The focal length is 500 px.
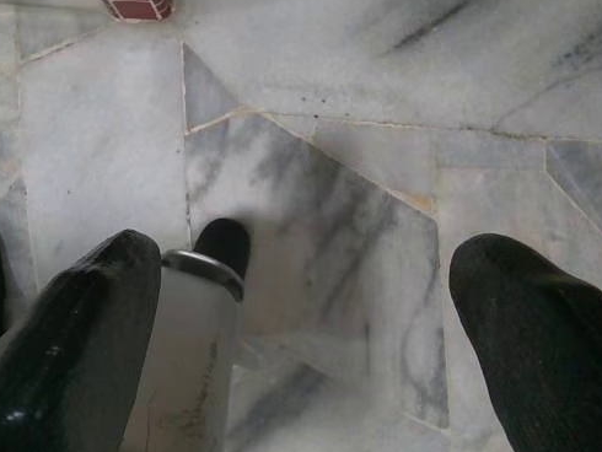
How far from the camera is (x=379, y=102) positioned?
2.090 feet

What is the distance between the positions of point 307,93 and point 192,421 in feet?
1.790

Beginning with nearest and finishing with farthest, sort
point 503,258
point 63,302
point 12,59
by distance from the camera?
point 63,302 → point 503,258 → point 12,59

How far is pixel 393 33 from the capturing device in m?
0.633

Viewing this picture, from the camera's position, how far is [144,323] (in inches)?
3.52

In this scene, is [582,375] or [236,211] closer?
[582,375]

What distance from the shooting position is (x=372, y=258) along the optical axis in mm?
643

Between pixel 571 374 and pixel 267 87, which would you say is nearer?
pixel 571 374

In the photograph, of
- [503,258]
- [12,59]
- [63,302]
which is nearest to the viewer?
[63,302]

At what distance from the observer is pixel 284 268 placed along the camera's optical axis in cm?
63.5

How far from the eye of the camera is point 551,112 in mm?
654

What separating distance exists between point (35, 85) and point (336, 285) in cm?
45.7

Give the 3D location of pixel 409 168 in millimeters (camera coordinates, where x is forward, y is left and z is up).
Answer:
(644, -137, 72)

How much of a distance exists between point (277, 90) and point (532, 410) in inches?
23.11

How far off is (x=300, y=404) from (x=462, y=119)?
1.364 ft

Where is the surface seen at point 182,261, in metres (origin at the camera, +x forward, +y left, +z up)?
(0.258, 0.062, -0.018)

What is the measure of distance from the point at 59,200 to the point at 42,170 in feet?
0.146

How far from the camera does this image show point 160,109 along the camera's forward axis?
61.6 centimetres

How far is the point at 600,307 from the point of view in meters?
0.071

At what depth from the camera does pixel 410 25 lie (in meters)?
0.634

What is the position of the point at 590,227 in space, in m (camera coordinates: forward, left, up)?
(0.667, -0.370, -0.002)

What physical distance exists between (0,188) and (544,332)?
0.677 meters

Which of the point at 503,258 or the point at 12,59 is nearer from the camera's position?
the point at 503,258
